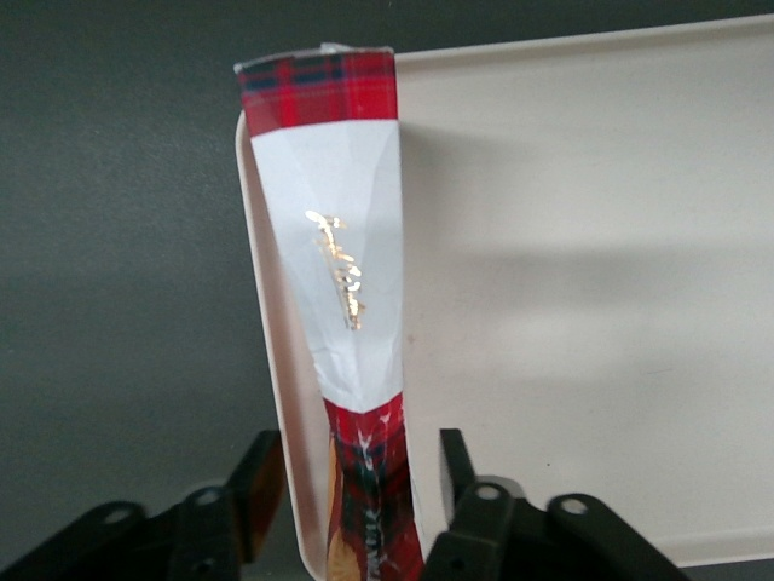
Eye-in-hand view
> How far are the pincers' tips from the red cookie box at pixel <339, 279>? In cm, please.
roughly 7.5cm
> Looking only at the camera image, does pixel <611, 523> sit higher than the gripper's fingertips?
no
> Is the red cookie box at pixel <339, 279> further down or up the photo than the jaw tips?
up
